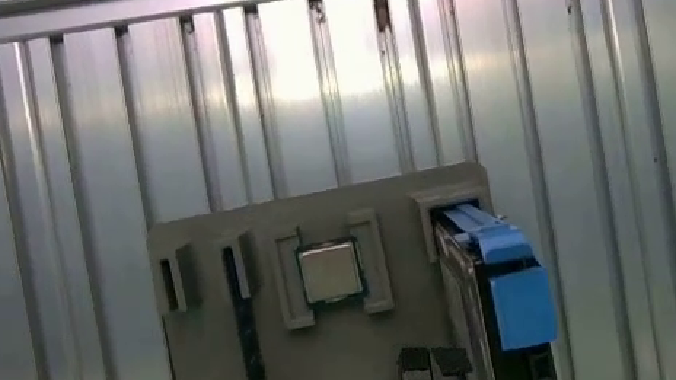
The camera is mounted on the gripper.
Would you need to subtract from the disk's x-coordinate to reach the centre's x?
yes
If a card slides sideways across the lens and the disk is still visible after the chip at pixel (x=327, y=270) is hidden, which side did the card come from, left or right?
left
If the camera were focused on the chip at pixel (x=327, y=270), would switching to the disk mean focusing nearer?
yes
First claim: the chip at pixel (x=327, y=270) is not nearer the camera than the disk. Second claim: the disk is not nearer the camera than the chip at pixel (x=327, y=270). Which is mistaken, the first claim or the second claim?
the second claim
